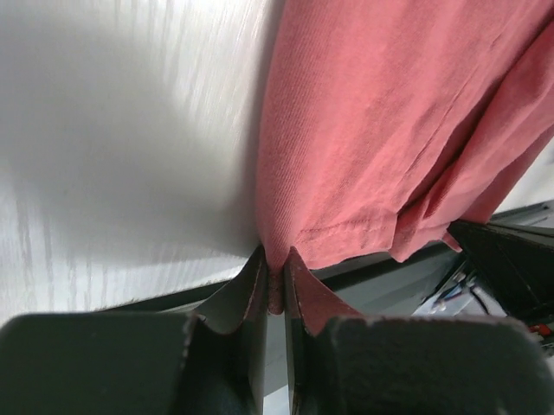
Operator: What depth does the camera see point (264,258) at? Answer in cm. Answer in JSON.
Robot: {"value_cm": 12.8}
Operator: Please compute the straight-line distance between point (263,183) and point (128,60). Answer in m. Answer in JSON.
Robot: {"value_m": 0.056}
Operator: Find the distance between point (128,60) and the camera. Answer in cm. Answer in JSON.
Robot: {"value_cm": 7.3}
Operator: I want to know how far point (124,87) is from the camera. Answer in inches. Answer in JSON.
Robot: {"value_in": 3.0}
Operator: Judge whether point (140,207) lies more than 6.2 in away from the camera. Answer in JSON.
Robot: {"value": false}
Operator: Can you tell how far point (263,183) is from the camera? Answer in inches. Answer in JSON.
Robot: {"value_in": 4.5}
